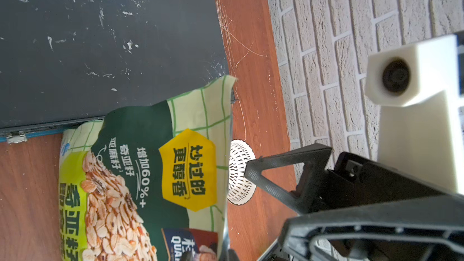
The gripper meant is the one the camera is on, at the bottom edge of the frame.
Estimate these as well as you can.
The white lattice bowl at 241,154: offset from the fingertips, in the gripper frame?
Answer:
Right 6.4cm, down 9.6cm and forward 28.0cm
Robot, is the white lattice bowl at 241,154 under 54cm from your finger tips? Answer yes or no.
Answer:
Yes
